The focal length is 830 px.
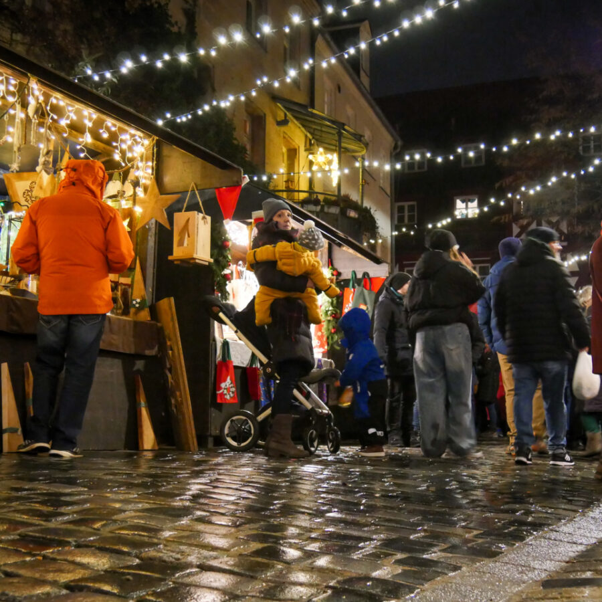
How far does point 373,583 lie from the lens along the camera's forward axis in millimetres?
2420

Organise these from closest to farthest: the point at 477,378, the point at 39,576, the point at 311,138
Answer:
the point at 39,576, the point at 477,378, the point at 311,138

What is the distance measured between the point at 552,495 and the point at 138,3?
11.1 m

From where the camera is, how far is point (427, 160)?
45.8 metres

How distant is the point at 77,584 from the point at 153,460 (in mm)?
4145

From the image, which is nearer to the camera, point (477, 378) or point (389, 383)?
point (389, 383)

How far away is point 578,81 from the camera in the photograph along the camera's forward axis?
29.4m

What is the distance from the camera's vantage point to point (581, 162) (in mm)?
32344

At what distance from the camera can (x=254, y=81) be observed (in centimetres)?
1995

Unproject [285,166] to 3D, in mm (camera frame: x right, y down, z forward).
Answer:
(-446, -3826, 23562)

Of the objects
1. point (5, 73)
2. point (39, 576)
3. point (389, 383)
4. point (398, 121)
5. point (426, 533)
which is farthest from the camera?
point (398, 121)

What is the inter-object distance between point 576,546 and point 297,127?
21.5 metres

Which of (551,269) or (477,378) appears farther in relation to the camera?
(477,378)

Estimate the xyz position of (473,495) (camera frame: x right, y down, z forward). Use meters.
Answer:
(0.99, 1.11, 4.73)

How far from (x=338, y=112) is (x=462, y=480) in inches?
963

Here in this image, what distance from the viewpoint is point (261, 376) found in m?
10.4

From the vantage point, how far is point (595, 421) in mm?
9125

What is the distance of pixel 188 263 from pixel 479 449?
4003 millimetres

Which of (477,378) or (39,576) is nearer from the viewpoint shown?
(39,576)

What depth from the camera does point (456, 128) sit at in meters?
46.8

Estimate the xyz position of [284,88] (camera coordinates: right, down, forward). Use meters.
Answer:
(-0.45, -5.82, 22.73)

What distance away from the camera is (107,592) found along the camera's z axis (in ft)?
7.07

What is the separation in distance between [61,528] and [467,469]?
407 centimetres
